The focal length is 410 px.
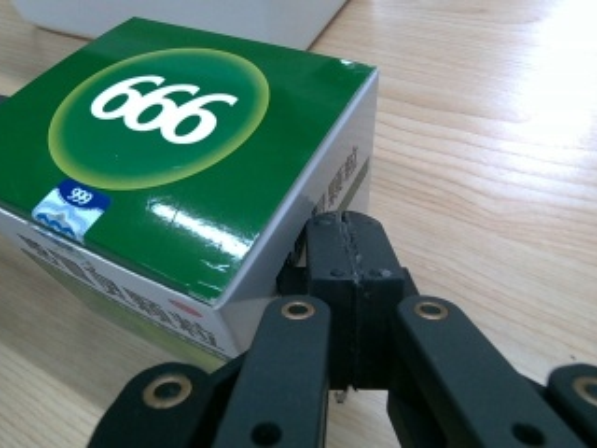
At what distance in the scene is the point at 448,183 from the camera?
176mm

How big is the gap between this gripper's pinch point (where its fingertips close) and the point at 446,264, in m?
0.06

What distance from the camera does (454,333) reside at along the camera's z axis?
63mm

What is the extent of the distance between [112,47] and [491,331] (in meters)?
0.14

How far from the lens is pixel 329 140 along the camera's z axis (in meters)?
0.09

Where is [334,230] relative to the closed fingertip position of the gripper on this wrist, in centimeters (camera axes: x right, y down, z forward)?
(-0.4, -0.5, -2.7)

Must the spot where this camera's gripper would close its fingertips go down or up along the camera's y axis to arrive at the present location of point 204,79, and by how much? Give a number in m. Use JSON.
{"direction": "up", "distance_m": 0.043}

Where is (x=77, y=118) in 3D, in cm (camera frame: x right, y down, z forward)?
(-5.3, -2.6, 9.9)

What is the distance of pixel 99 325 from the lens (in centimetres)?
14.9

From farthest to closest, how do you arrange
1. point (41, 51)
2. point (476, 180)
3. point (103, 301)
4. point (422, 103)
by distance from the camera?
point (41, 51) > point (422, 103) > point (476, 180) > point (103, 301)

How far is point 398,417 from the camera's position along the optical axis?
0.07 meters

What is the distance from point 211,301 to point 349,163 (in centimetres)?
4.4

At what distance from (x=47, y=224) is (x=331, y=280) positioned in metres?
0.06

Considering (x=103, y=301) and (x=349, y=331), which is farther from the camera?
(x=103, y=301)

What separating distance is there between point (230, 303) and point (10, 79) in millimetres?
278

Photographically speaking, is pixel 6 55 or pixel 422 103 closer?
pixel 422 103

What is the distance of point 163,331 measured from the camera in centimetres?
9.5

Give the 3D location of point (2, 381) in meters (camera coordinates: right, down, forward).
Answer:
(-0.100, 0.054, 0.139)

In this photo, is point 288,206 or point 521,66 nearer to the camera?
point 288,206

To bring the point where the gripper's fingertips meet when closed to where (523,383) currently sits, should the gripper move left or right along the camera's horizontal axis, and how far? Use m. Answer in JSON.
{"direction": "right", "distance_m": 0.019}

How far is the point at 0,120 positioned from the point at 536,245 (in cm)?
17.1

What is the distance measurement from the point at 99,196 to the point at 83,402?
0.09 m

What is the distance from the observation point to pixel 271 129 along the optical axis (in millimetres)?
91

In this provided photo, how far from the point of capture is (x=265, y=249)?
0.08m

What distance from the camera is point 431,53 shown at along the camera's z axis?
0.781 ft

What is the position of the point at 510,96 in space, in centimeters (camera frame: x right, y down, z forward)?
(11.1, -6.7, 20.9)

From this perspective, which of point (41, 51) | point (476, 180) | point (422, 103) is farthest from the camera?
point (41, 51)
